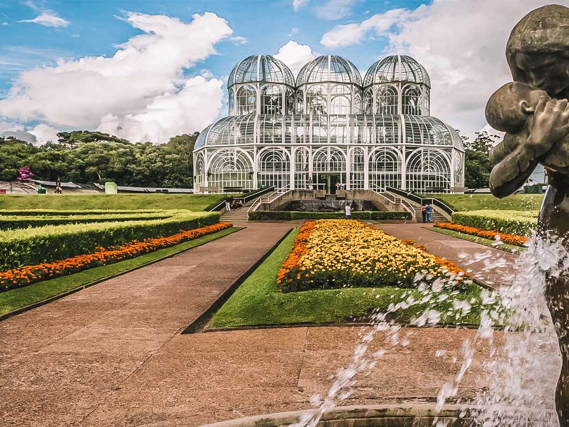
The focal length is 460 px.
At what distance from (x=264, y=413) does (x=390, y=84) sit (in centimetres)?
4969

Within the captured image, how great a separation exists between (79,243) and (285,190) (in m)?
29.8

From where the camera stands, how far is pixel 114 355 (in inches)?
196

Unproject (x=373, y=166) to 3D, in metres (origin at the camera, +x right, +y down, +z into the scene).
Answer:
(8.38, -4.41, 43.23)

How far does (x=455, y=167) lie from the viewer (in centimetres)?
4388

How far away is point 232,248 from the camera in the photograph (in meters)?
14.2

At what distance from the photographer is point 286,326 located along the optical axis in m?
5.89

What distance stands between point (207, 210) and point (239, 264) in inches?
771

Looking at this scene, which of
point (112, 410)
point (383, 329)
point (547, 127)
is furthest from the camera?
point (383, 329)

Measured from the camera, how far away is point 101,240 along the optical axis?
11.6 meters

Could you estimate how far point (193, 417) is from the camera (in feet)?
11.4

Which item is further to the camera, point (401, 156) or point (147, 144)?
point (147, 144)

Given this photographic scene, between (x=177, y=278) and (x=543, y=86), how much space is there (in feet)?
26.8

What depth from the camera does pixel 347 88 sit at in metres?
49.4

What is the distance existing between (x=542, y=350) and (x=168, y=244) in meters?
11.8

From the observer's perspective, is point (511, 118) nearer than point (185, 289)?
Yes

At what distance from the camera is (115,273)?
10.0m

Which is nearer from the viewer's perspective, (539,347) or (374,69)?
(539,347)

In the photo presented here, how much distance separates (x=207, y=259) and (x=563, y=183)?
1032 cm

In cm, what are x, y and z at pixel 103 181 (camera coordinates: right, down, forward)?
(-2169, -383, 5773)

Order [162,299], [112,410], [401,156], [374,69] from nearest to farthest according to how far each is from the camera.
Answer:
[112,410] → [162,299] → [401,156] → [374,69]

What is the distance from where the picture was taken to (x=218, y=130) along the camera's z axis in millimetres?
45751

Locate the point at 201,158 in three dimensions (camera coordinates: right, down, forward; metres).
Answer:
(-8.21, -5.49, 46.87)
